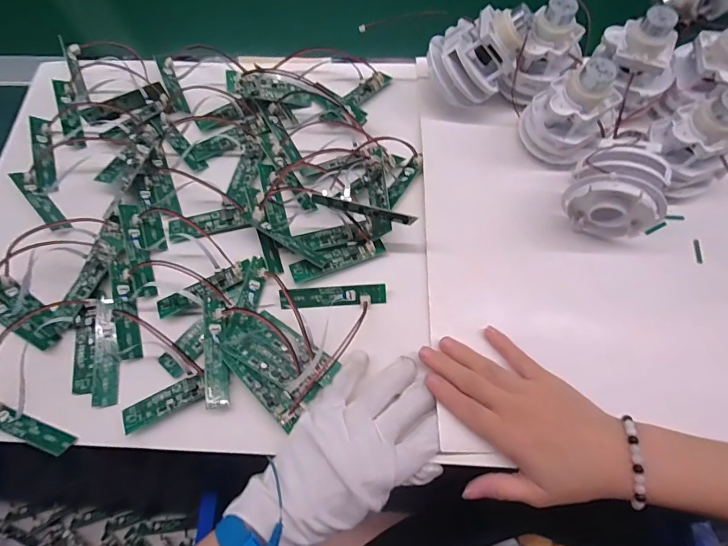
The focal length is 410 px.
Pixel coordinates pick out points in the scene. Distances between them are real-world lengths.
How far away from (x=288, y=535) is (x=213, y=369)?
0.411 ft

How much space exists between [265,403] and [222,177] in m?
0.219

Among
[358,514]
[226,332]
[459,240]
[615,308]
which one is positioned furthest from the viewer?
[615,308]

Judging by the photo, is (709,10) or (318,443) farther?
(709,10)

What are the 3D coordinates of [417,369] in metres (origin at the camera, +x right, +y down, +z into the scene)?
(0.042, 0.075, 0.317)

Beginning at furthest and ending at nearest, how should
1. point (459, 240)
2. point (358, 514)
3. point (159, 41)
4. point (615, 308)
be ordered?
point (159, 41), point (615, 308), point (459, 240), point (358, 514)

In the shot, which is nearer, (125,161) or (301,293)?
(301,293)

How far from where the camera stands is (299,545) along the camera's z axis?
0.264m

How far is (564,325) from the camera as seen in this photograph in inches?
14.93

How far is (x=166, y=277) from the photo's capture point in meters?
0.354

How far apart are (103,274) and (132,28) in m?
0.930

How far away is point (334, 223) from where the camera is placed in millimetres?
362

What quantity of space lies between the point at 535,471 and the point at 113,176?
0.424 metres

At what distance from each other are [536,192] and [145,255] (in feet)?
1.148

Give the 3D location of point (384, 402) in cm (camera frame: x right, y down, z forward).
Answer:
(1.6, 9.7, 30.3)

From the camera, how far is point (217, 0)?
1018 mm

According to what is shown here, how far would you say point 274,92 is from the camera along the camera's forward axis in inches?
15.51

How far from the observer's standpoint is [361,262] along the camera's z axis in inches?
13.65

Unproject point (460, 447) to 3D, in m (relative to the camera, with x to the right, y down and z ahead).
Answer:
(0.069, 0.126, 0.293)

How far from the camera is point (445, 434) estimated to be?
0.295 meters

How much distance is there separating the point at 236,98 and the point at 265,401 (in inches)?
10.73

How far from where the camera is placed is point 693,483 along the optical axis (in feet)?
0.844

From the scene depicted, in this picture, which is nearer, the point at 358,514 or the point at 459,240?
the point at 358,514
